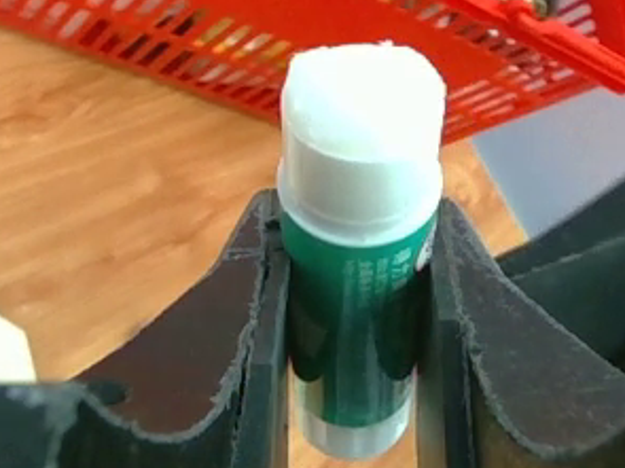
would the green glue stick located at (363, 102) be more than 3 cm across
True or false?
False.

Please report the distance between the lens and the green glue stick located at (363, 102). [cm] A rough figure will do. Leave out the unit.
10

